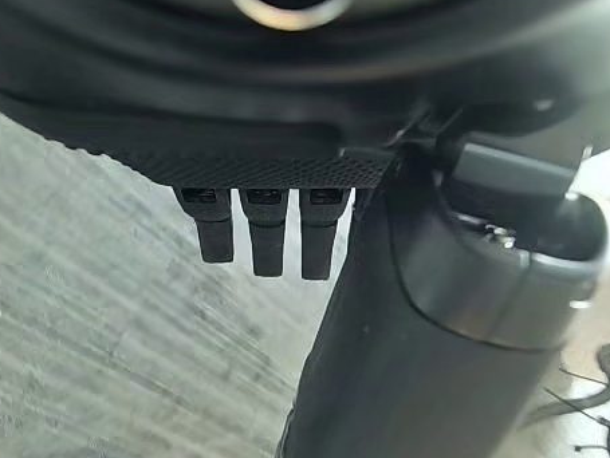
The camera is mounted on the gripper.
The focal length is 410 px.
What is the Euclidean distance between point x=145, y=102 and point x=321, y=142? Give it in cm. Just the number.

2.5

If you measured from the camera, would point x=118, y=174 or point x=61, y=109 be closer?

point x=61, y=109

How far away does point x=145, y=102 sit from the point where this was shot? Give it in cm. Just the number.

5.6

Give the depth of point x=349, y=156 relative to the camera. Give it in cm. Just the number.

7.5

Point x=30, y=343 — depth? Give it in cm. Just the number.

47.9

